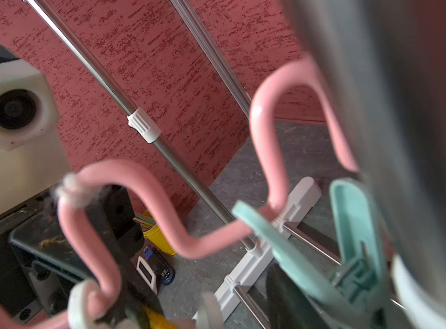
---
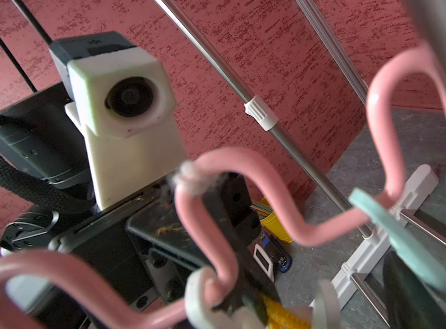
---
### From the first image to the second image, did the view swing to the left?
yes

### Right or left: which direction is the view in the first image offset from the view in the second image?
right

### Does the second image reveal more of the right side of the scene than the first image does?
no

